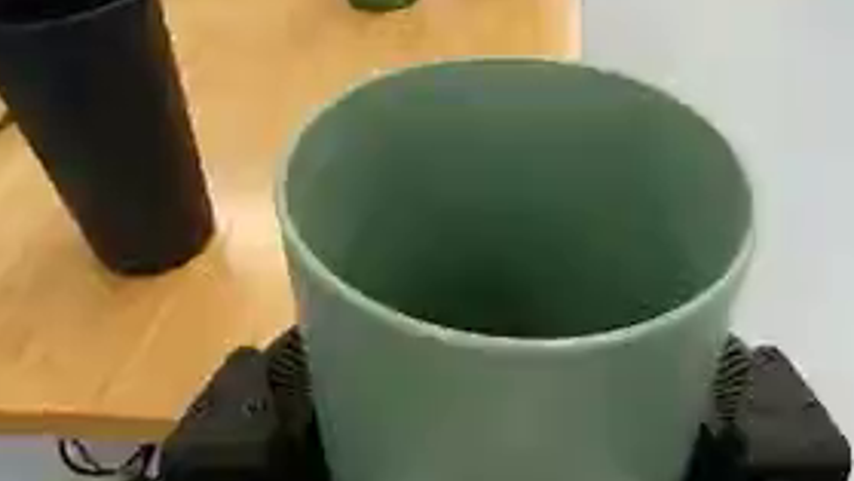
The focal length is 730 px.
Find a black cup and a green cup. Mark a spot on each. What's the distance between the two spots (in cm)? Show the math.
Black cup: pixel (65, 29), depth ≈ 32.4 cm
Green cup: pixel (515, 231), depth ≈ 16.9 cm
Gap across the image ≈ 21.4 cm
Depth gap = 32.4 − 16.9 = 15.5 cm
Total distance = √(gap across the image² + depth gap²) = √(21.4² + 15.5²) = 26.4 cm
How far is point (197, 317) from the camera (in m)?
0.41
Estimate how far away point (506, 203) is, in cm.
16.6
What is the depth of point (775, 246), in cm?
143.6
